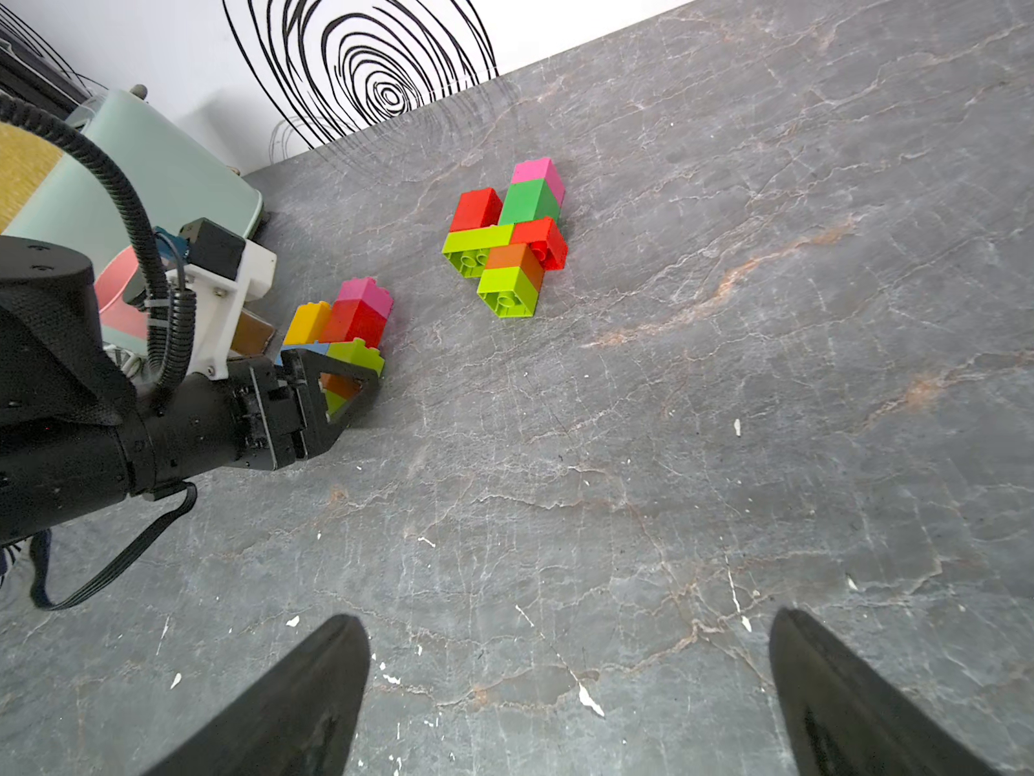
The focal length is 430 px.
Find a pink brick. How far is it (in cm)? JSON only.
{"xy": [530, 171], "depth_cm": 34.2}
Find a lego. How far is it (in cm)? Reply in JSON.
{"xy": [539, 233], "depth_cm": 31.1}
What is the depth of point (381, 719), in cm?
25.2
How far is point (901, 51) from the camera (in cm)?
28.8
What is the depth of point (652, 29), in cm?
40.3
